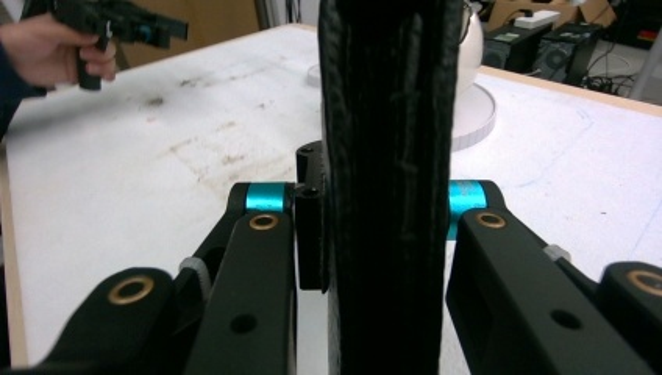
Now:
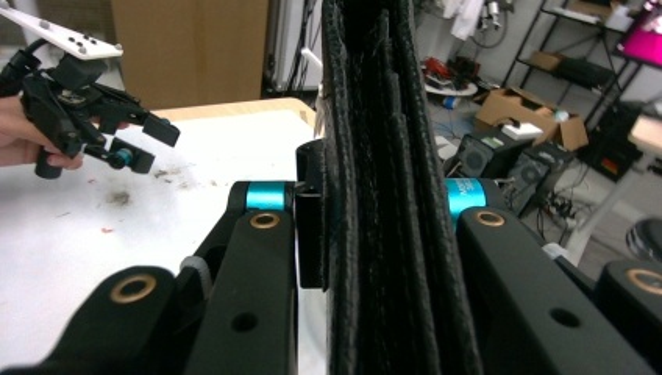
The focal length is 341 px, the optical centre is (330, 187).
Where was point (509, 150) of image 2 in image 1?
[527, 40]
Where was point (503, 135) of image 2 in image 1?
[517, 28]
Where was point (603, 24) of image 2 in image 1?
out of view
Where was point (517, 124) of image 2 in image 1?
[529, 13]
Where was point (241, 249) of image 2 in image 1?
on the gripper
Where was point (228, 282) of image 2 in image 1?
on the gripper
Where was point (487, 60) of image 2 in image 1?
out of view
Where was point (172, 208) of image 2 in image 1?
[202, 97]
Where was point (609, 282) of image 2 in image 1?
on the gripper
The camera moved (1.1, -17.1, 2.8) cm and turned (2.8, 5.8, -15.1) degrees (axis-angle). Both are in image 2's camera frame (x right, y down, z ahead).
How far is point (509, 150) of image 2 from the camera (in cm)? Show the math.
In image 1: (527, 40)
Lens distortion: small
Corrected for the turn = (527, 40) rotated by (-2.8, -5.8, 15.1) degrees = (508, 114)
Parallax in y = 114 - 150 = -36 px
Pixels from centre = 114 - 187 = -73 px
Depth = (focal length * move down - pixels from centre * move ahead) / parallax = (341 * (-17.1) - (-73) * 2.8) / (-36) = (-5831.1 - (-204.4)) / (-36) = -5626.7 / (-36) = 156.3 cm
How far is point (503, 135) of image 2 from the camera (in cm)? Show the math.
In image 1: (517, 28)
Lens distortion: small
Corrected for the turn = (517, 28) rotated by (-2.8, -5.8, 15.1) degrees = (502, 101)
Parallax in y = 101 - 135 = -34 px
Pixels from centre = 101 - 187 = -86 px
Depth = (focal length * move down - pixels from centre * move ahead) / parallax = (341 * (-17.1) - (-86) * 2.8) / (-34) = (-5831.1 - (-240.8)) / (-34) = -5590.3 / (-34) = 164.4 cm
